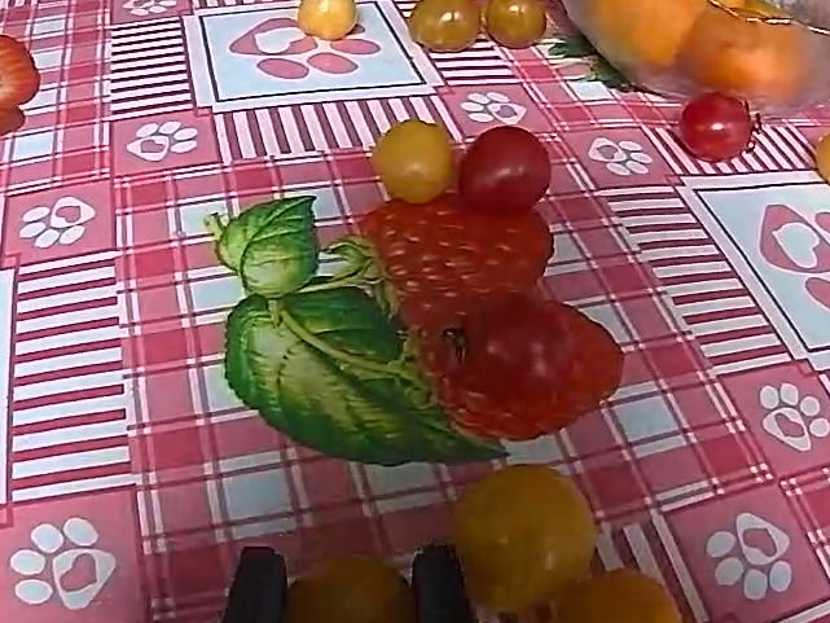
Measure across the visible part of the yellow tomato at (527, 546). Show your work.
Real size: about 2.3 cm
Endpoints: (501, 468), (545, 601)
Size in the image = sqrt((545 - 501)^2 + (601 - 468)^2) = 140 px
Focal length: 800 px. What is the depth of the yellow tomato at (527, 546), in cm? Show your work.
Distance from the camera = focal length * real size / size in the image = 800 * 2.3 / 140 = 13.1 cm
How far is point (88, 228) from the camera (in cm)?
19.0
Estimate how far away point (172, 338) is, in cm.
16.9
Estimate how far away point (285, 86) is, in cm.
23.3
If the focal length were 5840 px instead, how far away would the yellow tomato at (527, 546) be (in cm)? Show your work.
Distance from the camera = focal length * real size / size in the image = 5840 * 2.3 / 140 = 95.9 cm
